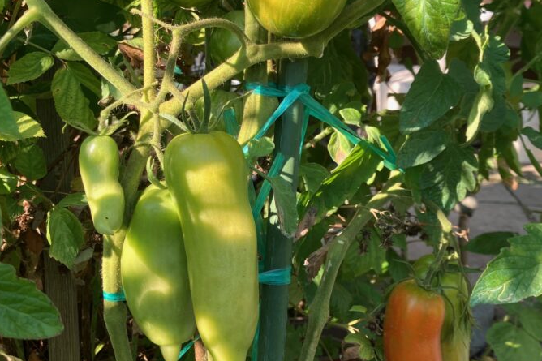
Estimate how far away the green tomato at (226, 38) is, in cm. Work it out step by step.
Edges: (228, 12), (220, 63)
Actual size ~ 5.1 cm
Size in pixels = sqrt((228 - 220)**2 + (63 - 12)**2) = 52 px
Focal length ~ 790 px
Distance = focal length * actual size / size in pixels = 790 * 5.1 / 52 = 77.5 cm
